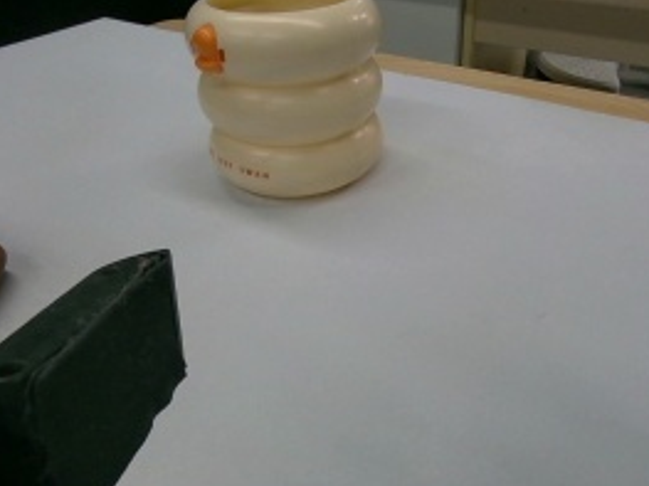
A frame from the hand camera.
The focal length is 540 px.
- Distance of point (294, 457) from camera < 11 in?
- Yes.
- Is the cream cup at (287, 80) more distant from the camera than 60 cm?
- No.
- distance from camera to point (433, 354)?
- 20.7 cm.
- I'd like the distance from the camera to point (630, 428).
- 17.2 cm.
